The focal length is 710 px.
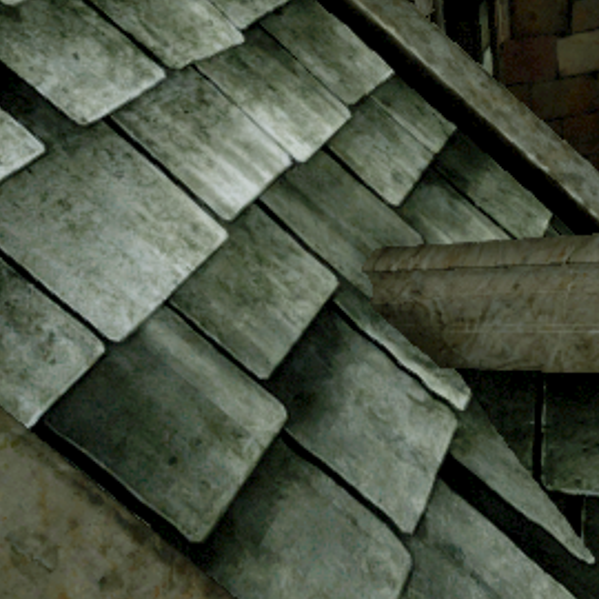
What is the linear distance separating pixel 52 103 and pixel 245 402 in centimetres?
148

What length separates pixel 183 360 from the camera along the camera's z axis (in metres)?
2.59

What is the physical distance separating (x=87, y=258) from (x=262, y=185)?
3.48 ft

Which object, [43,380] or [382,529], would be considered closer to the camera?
[43,380]

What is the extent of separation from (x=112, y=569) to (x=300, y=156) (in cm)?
241

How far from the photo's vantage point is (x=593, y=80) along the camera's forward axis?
336 inches

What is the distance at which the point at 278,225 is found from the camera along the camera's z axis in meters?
3.33

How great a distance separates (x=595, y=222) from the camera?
4725 mm

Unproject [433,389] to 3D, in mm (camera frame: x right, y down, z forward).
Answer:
(588, 427, 3247)

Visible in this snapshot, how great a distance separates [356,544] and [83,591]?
1085 mm

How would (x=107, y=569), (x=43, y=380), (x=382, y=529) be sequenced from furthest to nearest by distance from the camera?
(x=382, y=529)
(x=43, y=380)
(x=107, y=569)

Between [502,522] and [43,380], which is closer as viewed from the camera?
[43,380]

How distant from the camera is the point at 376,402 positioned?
299 cm

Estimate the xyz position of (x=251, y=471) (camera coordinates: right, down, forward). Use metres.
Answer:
(-0.17, 0.62, 2.47)

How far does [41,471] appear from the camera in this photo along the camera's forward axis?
191 cm

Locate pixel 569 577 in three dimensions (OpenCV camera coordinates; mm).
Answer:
(1142, 1202, 3001)

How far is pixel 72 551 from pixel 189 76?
249 cm

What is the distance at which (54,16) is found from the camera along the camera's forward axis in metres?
3.34

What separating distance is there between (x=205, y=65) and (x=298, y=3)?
1.13m

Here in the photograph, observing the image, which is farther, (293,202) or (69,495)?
(293,202)

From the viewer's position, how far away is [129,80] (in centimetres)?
337

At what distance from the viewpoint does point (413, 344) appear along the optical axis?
3.35 m

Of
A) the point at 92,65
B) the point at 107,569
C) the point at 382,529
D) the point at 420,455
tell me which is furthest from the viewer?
the point at 92,65
